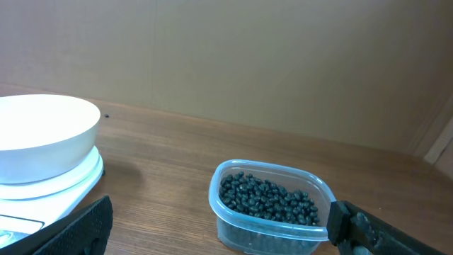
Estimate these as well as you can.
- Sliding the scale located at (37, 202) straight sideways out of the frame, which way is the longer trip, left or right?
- right
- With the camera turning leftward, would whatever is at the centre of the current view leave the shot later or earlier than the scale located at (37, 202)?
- earlier
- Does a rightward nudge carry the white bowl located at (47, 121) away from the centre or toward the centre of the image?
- toward the centre
